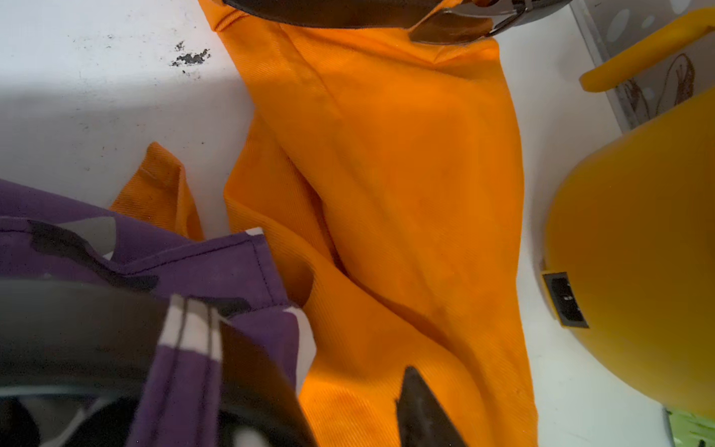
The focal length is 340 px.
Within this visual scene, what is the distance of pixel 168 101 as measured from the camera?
232mm

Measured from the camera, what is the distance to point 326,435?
0.500 feet

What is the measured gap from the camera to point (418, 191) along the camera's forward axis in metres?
0.19

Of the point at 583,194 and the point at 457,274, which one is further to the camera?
the point at 583,194

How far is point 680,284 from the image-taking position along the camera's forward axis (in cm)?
15.7

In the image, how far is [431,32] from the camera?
9.23 inches

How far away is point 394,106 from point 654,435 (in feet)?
0.82

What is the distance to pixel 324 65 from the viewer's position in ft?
0.72

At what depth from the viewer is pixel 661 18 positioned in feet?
0.99

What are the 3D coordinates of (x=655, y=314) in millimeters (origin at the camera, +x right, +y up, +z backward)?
(138, -38, -174)

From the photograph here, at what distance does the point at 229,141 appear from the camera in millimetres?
232

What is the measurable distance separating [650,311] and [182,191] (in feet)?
0.81

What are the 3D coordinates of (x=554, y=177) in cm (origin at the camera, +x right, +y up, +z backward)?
(14.7, 3.4, -26.6)

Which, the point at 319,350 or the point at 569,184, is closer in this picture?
the point at 319,350

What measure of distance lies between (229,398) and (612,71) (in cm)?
27.4

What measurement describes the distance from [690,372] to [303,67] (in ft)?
0.82

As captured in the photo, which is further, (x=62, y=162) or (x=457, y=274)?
(x=62, y=162)
